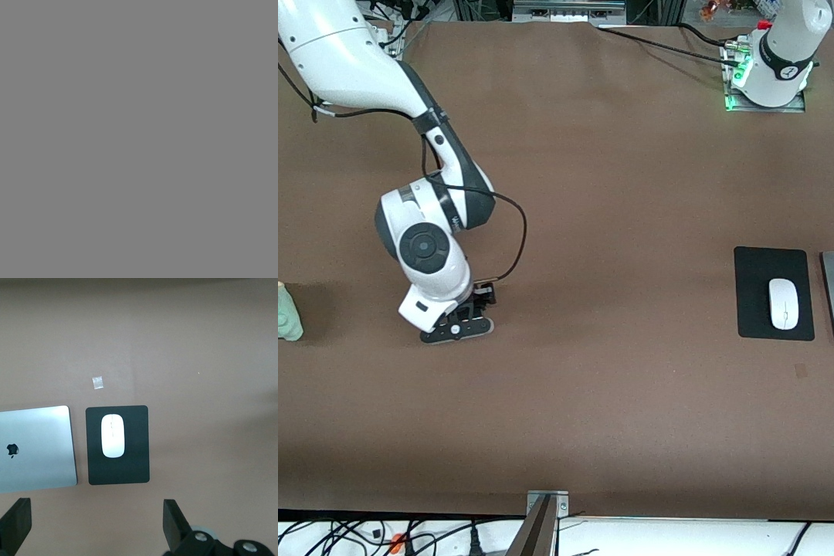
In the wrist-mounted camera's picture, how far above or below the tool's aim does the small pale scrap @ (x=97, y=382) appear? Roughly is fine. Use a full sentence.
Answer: In the gripper's frame, the small pale scrap @ (x=97, y=382)'s up/down displacement from the approach line is 12cm up.
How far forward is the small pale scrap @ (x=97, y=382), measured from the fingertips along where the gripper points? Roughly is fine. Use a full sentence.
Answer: The fingertips would draw even with the small pale scrap @ (x=97, y=382) after a forward move of 43cm.
